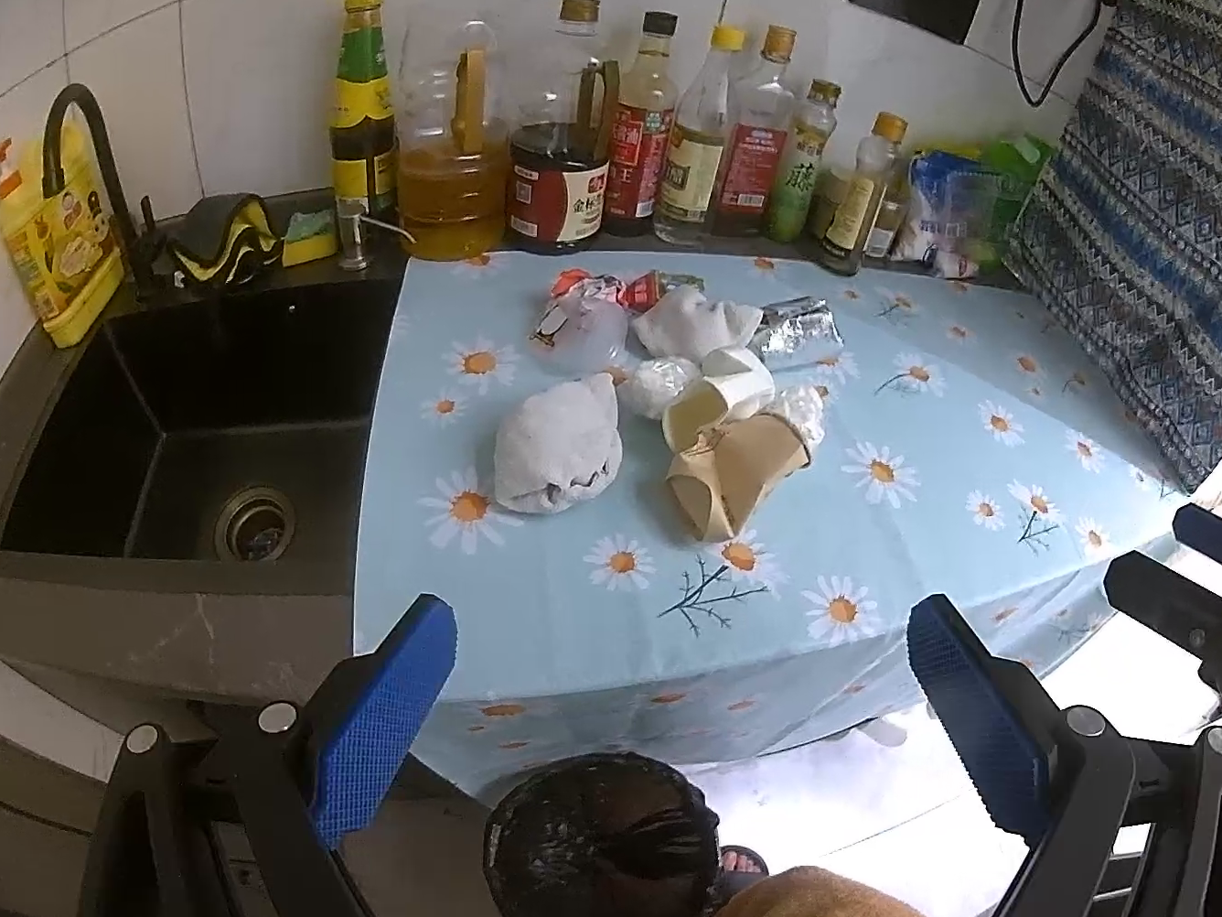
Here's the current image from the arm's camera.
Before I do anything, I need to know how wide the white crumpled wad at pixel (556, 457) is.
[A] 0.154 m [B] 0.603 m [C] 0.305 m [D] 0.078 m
D
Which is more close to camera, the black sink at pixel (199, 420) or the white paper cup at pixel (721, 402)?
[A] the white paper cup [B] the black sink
A
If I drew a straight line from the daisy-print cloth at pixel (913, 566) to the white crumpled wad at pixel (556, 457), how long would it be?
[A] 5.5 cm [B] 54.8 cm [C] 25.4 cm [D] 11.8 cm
C
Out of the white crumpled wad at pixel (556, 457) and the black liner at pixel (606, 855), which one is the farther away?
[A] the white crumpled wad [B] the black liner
B
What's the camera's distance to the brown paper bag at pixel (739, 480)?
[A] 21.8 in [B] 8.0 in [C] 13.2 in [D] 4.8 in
C
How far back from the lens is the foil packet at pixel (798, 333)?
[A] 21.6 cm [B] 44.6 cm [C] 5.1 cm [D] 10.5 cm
B
